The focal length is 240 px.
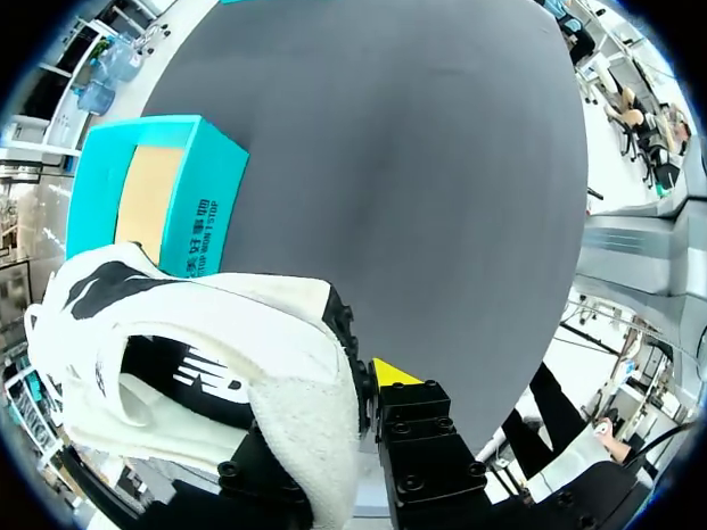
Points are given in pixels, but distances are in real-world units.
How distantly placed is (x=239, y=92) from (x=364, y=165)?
0.253 metres

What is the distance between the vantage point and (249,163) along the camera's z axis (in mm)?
309

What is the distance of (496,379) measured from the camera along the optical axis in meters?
0.379

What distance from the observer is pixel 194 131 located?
6.73 inches

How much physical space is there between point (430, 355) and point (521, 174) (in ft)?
1.161

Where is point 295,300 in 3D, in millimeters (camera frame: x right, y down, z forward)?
(-28, 17, 112)

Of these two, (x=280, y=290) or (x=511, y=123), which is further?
(x=511, y=123)

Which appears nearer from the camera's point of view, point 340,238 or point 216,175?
point 216,175

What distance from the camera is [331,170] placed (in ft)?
1.039

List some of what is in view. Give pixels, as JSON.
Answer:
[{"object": "white-and-black shoe", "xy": [196, 331]}]

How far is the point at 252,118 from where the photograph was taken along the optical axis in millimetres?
299

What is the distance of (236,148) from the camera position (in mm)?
265

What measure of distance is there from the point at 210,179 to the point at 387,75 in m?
0.309

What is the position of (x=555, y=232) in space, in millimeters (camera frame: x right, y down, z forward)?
(391, -65, 343)

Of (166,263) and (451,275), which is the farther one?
(451,275)

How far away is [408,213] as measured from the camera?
1.079ft

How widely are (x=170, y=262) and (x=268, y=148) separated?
0.210 meters

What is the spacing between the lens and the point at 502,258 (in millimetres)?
345
